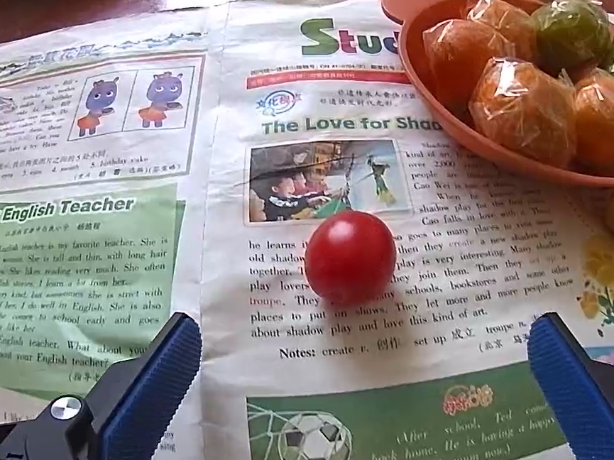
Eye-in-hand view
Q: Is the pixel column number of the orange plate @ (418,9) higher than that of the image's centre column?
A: yes
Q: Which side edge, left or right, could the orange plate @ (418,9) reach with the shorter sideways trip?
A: right
